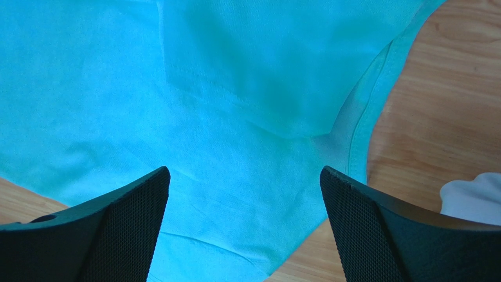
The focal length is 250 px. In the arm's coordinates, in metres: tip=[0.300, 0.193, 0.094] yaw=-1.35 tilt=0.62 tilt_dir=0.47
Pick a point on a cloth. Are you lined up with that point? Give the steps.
Cloth: pixel (227, 90)
Where the gripper would land, going straight down: (263, 134)
Gap right in the picture ≈ -0.031 m
Gap up in the picture ≈ 0.039 m
Picture right, in the arm's axes = (cos(yaw), sin(yaw)) = (cos(-1.35), sin(-1.35)) = (0.219, -0.976)
Picture up, in the arm's axes = (-sin(yaw), cos(yaw)) = (0.976, 0.219)
Move = gap right · picture right + gap up · picture up = -0.031 · (0.219, -0.976) + 0.039 · (0.976, 0.219) = (0.031, 0.039) m
New position = tip + move = (0.300, 0.193) + (0.031, 0.039) = (0.331, 0.232) m
Distance to move = √(0.031² + 0.039²) = 0.050 m
Lined up (within 0.02 m)? 0.050 ≥ 0.02, so no
